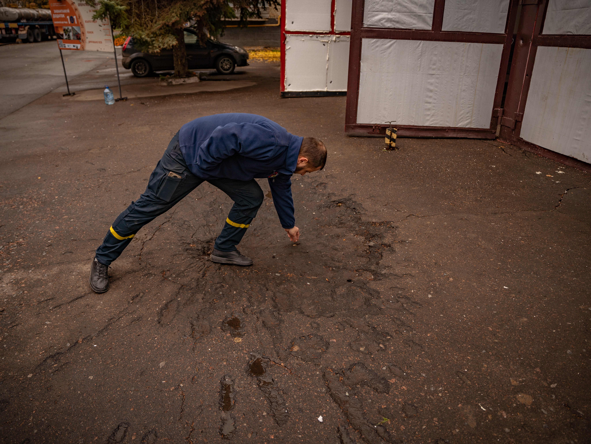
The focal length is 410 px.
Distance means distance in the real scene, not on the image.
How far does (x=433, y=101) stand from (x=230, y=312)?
552 centimetres

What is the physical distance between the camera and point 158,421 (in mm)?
2332

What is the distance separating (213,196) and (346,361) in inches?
123

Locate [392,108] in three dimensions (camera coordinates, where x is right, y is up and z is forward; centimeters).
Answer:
(167, 196, 716)

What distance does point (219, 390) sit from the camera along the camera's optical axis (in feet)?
8.28

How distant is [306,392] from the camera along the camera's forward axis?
251cm

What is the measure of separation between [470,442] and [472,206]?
3145 millimetres

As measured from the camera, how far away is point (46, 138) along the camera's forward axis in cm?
768

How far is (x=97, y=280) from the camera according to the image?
342cm

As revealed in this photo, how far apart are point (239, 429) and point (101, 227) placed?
3085mm

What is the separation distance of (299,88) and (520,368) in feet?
30.6

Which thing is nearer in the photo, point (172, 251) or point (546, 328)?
point (546, 328)

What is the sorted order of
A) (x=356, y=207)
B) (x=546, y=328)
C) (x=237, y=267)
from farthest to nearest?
(x=356, y=207)
(x=237, y=267)
(x=546, y=328)

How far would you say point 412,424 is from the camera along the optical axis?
2310 millimetres

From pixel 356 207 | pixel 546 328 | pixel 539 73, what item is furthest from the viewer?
pixel 539 73

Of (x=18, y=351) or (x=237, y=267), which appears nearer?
(x=18, y=351)

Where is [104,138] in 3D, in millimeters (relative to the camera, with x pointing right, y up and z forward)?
(-3552, 1546, 7619)

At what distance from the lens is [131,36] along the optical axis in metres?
10.8

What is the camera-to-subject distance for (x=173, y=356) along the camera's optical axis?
278cm

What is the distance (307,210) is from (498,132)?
4.90m

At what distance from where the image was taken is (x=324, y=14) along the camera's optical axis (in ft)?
32.9

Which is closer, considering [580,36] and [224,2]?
[580,36]

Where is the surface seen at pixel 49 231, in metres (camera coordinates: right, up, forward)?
(-2.66, -0.11, 4.42)
